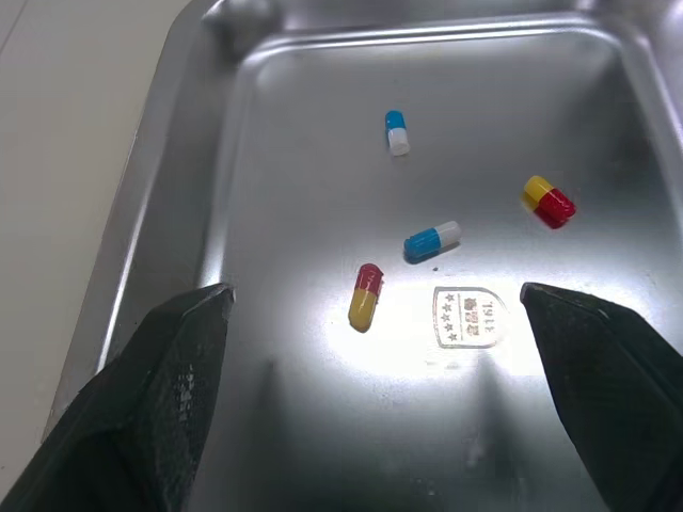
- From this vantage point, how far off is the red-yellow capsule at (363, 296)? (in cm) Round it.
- About 13 centimeters.
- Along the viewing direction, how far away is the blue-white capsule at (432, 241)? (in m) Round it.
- It's about 0.13 meters away.
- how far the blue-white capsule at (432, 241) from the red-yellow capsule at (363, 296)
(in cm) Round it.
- They're about 3 centimeters apart.
